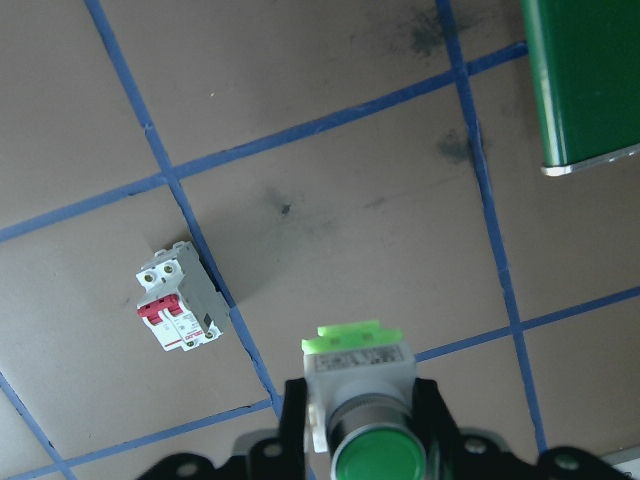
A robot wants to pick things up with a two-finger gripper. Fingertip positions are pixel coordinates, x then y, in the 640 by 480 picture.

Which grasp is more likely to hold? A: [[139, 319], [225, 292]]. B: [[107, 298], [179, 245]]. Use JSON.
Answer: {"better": "A", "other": "slips"}

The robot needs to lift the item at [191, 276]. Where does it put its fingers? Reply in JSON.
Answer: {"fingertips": [[130, 312], [231, 294]]}

